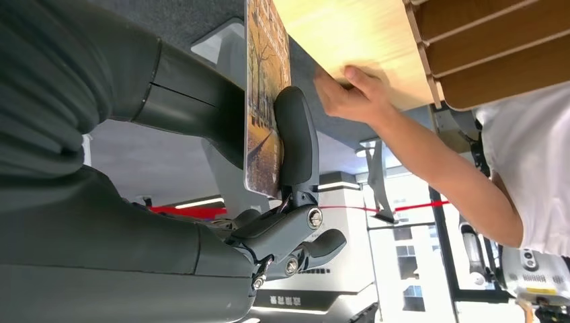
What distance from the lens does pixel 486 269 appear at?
1.706 metres

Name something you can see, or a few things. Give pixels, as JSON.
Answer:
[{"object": "card", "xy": [262, 94]}]

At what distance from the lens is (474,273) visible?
1.726 metres
